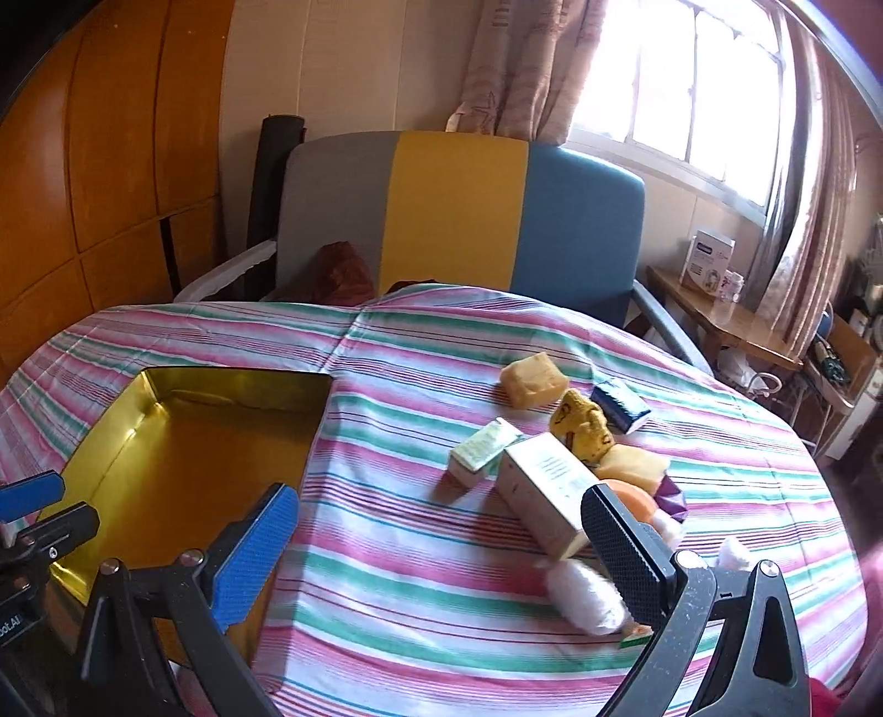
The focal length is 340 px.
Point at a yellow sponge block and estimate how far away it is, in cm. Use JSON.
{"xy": [532, 380], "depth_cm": 37.9}
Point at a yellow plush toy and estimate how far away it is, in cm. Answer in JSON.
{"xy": [585, 427], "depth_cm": 30.5}
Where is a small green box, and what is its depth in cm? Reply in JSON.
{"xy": [480, 449], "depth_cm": 28.9}
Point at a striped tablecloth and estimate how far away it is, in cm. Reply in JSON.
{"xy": [414, 606], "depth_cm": 20.0}
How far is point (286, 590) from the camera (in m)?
0.191
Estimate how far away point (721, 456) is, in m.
0.337
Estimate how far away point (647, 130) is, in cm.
83.2
